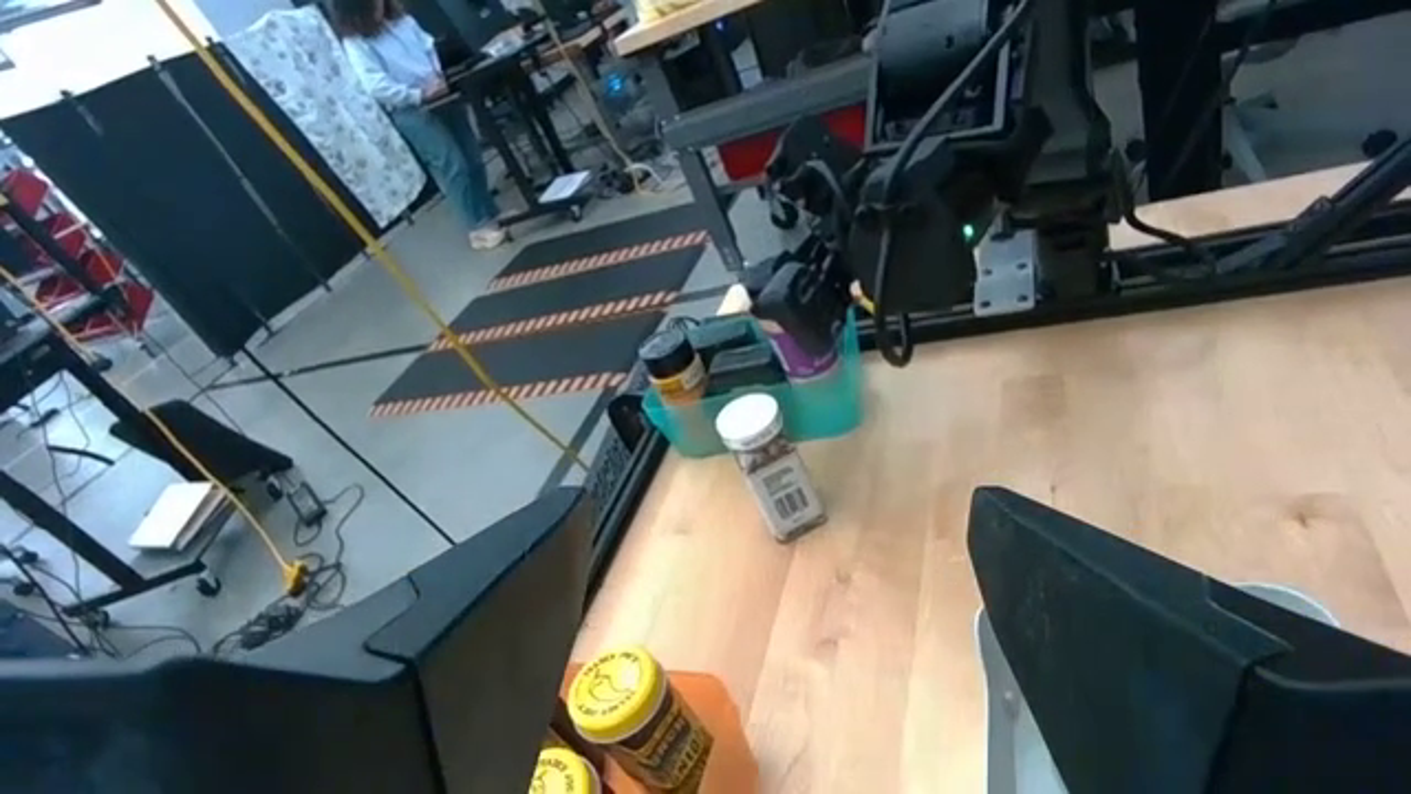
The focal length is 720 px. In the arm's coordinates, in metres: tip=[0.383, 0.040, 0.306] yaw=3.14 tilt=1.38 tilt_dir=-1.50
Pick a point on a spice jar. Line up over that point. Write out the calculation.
Spice jar: pixel (752, 417)
Where the gripper would land: below the picture
Error right in the picture ≈ -0.052 m
Error up in the picture ≈ 0.326 m
Picture right, in the arm's axes = (cos(yaw), sin(yaw)) = (cos(3.14), sin(3.14)) = (-1.000, 0.002)
Picture up, in the arm's axes = (-sin(yaw), cos(yaw)) = (-0.002, -1.000)
Move = error right · picture right + error up · picture up = -0.052 · (-1.000, 0.002) + 0.326 · (-0.002, -1.000) = (0.051, -0.326) m
Goal = tip + move = (0.383, 0.040) + (0.051, -0.326) = (0.434, -0.286) m
Distance to move = √(0.051² + (-0.326)²) = 0.330 m
Lined up before the move (within 0.02 m)? 0.330 ≥ 0.02, so no
